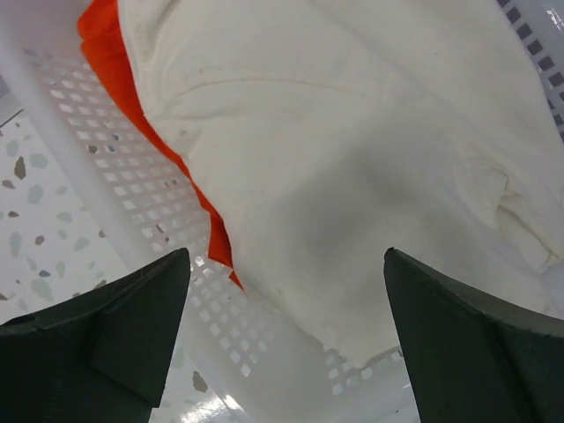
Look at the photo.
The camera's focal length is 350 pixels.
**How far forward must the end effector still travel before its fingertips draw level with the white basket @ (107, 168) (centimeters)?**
7.5

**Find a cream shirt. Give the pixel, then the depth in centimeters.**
(352, 150), 19.2 cm

